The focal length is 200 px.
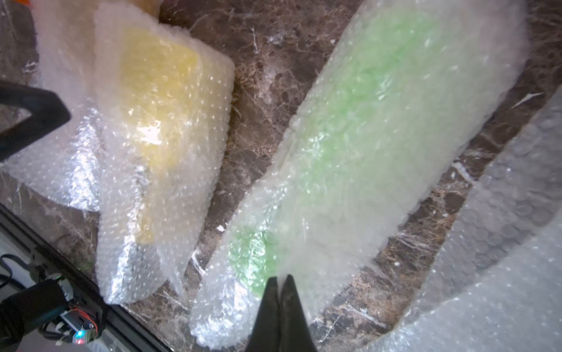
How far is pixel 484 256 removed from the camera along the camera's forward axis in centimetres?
16.3

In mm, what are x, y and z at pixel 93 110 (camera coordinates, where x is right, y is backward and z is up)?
(-175, -185, 57)

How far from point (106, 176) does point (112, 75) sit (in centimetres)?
8.5

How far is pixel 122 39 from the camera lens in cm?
13.9

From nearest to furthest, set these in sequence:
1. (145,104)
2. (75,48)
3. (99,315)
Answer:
1. (145,104)
2. (75,48)
3. (99,315)

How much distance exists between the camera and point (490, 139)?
0.502 feet

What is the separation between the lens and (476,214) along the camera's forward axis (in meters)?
0.161

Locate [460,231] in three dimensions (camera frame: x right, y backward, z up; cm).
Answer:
(15.2, -16.5, -4.4)

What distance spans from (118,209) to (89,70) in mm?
118

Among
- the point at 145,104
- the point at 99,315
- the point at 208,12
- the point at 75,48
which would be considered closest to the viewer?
the point at 145,104

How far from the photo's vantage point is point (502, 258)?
0.522ft

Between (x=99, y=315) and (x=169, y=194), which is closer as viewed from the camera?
(x=169, y=194)

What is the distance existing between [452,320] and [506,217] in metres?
0.095

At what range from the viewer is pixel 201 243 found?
0.255 m

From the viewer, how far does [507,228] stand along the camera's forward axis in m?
0.156

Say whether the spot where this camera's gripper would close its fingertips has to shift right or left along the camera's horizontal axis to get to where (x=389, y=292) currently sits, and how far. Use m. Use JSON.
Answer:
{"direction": "right", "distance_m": 0.106}

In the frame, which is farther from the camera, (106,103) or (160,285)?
(160,285)

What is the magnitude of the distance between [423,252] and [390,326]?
0.080m

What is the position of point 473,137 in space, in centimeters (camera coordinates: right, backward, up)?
(15.4, -15.6, 2.8)

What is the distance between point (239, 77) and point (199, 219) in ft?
0.487

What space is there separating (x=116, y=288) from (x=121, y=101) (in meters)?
0.153

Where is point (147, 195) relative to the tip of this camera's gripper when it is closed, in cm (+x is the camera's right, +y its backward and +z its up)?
(-11.5, -7.4, 3.4)

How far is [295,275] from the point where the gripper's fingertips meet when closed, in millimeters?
58

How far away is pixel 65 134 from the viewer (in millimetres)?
193

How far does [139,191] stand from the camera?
0.554 ft

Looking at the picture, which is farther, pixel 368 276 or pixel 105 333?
pixel 105 333

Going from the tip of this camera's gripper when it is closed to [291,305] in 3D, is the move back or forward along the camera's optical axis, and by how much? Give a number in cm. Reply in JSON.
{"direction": "back", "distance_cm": 2.1}
